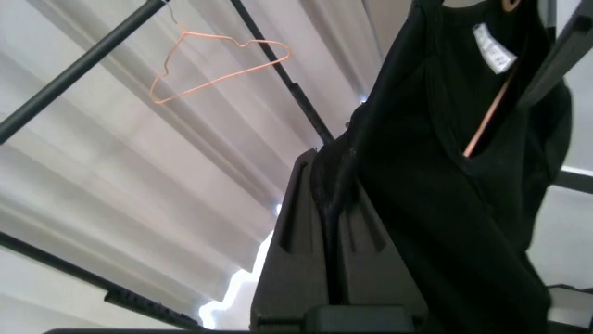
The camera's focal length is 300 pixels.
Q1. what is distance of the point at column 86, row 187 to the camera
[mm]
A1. About 1026 mm from the camera.

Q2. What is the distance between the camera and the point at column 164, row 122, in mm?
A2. It's about 1126 mm away.

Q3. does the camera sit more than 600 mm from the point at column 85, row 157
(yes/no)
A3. yes

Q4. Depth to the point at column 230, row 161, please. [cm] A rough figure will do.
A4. The camera is 134 cm from the point at column 230, row 161.

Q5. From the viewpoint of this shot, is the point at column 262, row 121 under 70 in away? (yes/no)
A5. yes

